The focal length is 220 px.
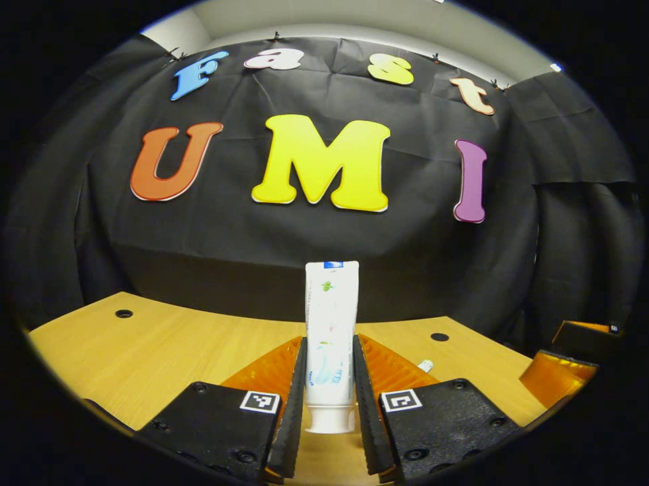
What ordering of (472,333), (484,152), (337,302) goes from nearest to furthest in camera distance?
(337,302), (472,333), (484,152)

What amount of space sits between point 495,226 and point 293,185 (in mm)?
664

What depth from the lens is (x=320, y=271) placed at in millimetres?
139

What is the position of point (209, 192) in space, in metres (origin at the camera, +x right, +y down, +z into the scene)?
(-0.289, -0.147, 0.477)

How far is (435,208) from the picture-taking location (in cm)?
56.2

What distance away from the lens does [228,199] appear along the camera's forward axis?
1.597 ft

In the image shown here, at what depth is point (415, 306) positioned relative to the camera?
1.870 feet

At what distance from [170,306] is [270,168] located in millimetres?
509

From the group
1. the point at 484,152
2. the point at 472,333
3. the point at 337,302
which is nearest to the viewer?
the point at 337,302

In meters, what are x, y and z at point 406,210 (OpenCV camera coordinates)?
(0.223, -0.100, 0.553)

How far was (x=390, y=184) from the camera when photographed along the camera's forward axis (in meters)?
0.546

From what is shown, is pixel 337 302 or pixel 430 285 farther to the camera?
pixel 430 285

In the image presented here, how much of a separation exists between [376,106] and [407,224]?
1.430ft

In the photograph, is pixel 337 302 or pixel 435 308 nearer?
pixel 337 302

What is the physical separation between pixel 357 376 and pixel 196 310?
0.565 m

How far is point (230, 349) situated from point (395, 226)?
0.513m

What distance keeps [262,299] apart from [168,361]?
30.0 centimetres

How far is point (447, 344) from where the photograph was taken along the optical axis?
412 millimetres

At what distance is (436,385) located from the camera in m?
0.059

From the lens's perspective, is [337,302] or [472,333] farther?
[472,333]

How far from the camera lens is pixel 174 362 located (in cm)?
25.7

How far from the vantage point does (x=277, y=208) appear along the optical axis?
1.664 feet

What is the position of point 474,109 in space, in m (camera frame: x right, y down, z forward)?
(0.608, -0.632, 0.550)
